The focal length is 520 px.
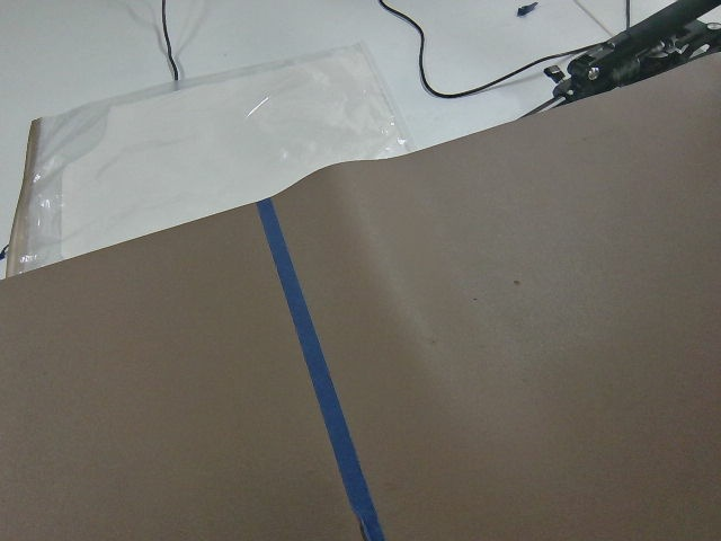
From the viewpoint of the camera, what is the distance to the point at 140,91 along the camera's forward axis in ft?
1.885

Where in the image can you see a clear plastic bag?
[202, 145]

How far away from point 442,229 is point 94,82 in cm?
48.0

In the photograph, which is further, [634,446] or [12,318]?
[12,318]

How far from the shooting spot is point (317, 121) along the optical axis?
0.533m

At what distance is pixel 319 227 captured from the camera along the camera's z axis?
327mm

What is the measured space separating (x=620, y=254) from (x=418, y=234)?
0.116 meters

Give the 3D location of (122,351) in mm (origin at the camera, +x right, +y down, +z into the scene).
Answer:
(-134, 43, 293)

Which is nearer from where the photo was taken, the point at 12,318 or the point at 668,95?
the point at 12,318

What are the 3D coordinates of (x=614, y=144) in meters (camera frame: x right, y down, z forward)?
(0.167, -0.085, 0.345)

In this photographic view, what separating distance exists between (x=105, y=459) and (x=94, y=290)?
4.10 inches

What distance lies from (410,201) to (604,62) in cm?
26.6

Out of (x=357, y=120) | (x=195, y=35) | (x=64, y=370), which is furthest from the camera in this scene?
(x=195, y=35)

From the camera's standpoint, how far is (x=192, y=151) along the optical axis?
520 mm

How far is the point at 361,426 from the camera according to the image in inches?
10.26

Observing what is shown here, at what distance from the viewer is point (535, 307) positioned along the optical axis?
0.288 m

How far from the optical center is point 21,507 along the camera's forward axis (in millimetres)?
253

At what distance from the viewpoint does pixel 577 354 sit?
272mm
